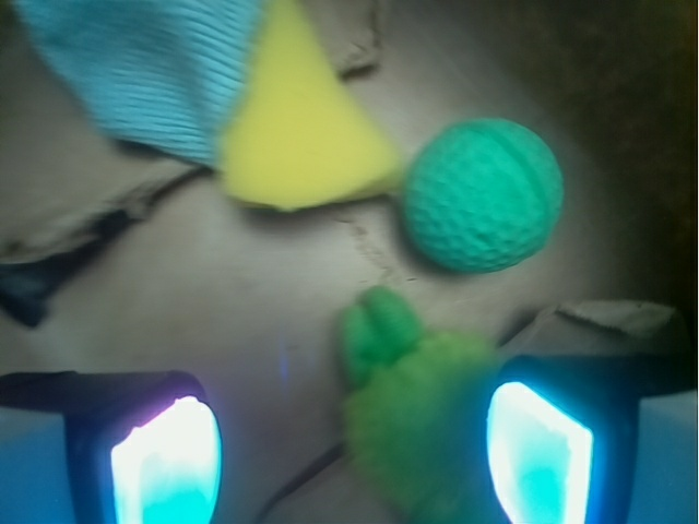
**Locate the yellow sponge and estimate the distance from the camera (mm). Answer 'None' if you can't see it.**
(296, 131), 93 mm

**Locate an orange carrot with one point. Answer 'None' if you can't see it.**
None

